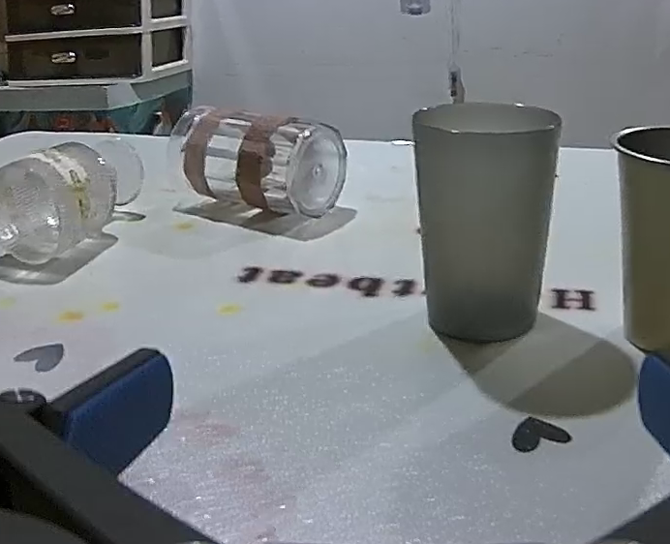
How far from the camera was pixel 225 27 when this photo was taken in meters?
1.417

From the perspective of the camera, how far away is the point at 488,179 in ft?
1.088

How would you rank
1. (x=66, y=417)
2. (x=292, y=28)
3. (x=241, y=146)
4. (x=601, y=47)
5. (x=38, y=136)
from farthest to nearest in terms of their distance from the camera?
(x=292, y=28) → (x=601, y=47) → (x=38, y=136) → (x=241, y=146) → (x=66, y=417)

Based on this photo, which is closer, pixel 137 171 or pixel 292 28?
pixel 137 171

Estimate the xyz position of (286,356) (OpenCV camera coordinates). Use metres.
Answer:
(-0.026, 0.044, 0.372)

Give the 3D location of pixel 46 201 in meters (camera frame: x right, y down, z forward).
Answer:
(-0.205, -0.044, 0.481)

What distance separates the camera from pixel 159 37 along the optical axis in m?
1.322

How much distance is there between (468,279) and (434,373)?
0.168 ft

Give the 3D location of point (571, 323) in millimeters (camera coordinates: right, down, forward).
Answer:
(130, 31, 384)

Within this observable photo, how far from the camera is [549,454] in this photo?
283mm

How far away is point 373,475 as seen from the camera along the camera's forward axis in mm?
281

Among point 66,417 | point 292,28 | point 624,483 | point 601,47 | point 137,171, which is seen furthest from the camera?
point 292,28

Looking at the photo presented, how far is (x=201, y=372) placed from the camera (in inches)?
14.16

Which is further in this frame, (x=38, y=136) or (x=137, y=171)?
(x=38, y=136)

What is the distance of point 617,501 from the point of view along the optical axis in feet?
0.823

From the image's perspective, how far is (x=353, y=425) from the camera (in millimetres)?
314

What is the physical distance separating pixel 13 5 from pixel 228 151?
1019mm

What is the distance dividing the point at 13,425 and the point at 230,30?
1438 mm

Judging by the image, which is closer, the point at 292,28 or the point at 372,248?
the point at 372,248

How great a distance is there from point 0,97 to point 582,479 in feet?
4.368

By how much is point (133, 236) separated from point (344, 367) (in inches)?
9.94

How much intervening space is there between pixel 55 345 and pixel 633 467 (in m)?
0.302

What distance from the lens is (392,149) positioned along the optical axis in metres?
0.742
